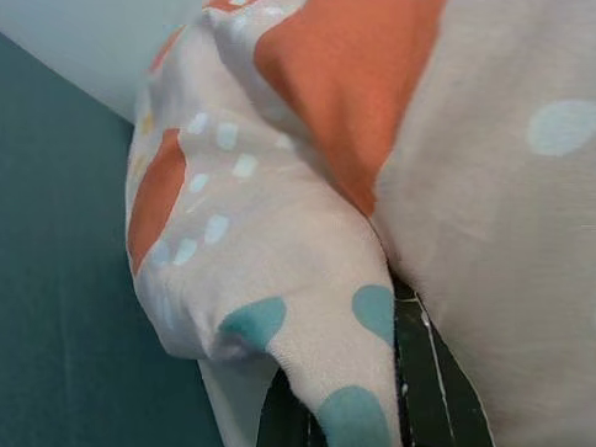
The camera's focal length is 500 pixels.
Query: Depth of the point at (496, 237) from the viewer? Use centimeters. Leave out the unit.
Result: 7.8
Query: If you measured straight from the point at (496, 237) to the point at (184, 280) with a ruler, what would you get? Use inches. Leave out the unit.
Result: 2.5
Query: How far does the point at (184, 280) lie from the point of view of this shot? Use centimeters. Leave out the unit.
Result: 10.8
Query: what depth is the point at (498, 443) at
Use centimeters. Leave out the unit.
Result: 7.4
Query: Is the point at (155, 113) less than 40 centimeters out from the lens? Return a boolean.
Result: True
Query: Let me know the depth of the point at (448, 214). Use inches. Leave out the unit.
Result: 3.4
